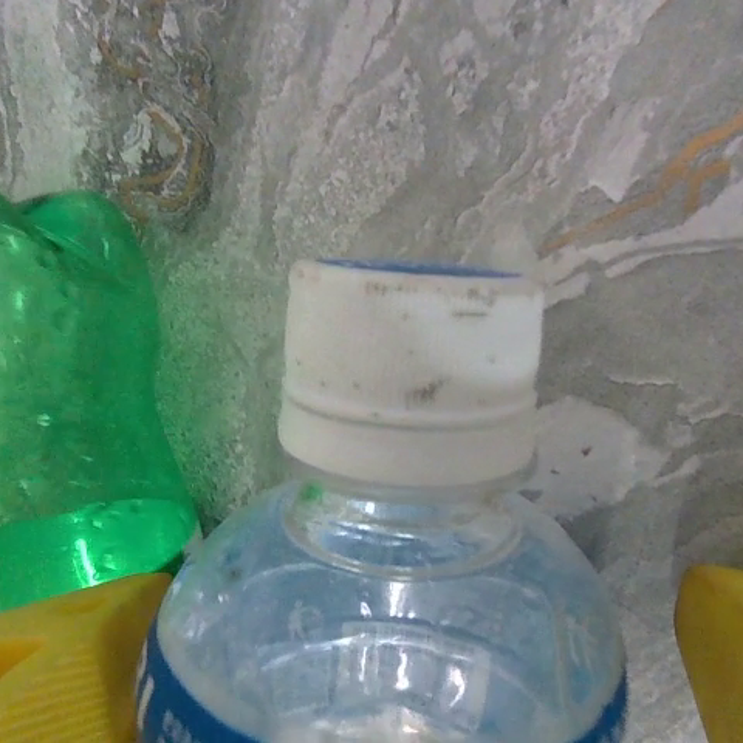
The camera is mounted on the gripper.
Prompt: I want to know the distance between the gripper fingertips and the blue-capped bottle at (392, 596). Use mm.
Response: 27 mm

